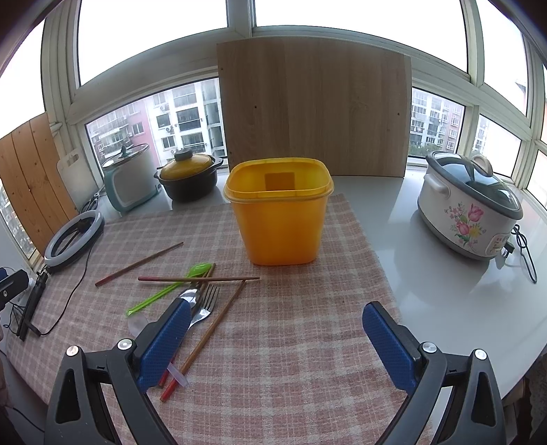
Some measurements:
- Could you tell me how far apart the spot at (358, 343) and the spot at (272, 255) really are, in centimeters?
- Roughly 18 centimeters.
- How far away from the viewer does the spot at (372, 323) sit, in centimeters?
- Roughly 9 centimeters.
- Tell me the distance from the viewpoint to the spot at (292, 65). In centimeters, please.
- Roughly 45 centimeters.
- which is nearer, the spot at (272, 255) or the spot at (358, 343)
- The spot at (358, 343).
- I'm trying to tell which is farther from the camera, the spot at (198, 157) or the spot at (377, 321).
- The spot at (198, 157).
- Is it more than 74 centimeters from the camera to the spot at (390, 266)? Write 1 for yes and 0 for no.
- 0
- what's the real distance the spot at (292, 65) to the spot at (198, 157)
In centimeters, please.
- Roughly 35 centimeters.
